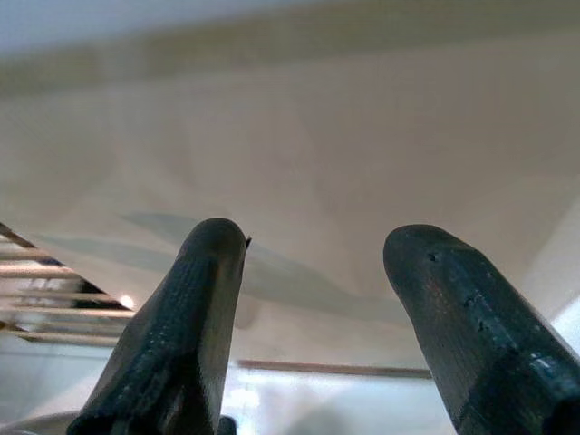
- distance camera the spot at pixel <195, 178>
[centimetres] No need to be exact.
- 25 cm.
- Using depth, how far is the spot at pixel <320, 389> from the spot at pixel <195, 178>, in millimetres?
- 628 mm.
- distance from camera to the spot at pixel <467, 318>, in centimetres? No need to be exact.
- 6 cm.
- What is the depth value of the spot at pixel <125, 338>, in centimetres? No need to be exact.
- 6 cm.
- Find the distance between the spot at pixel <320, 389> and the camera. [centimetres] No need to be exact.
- 74 cm.
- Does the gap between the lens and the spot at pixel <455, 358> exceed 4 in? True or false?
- False.
